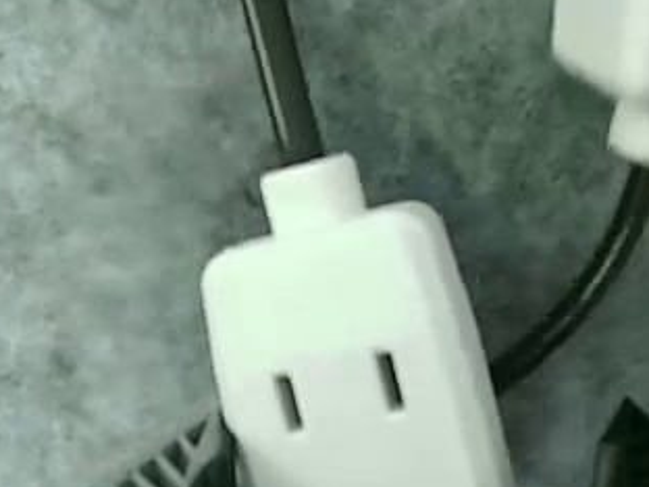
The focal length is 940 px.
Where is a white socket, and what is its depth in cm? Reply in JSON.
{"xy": [354, 473], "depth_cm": 9.9}
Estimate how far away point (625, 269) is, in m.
0.112
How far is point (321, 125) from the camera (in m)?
0.109
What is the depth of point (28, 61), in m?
0.108
